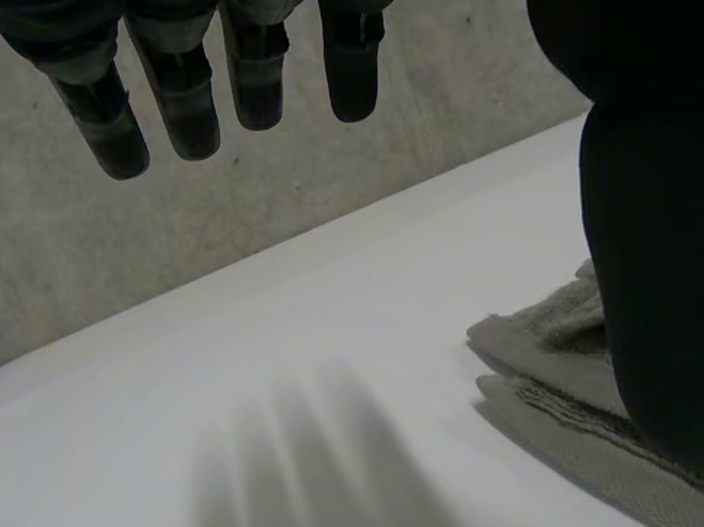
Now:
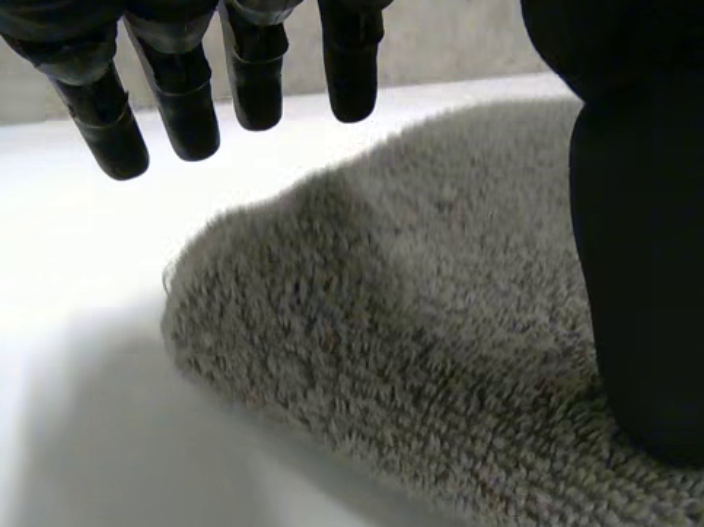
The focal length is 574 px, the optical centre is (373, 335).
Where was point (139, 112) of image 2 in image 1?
[416, 185]
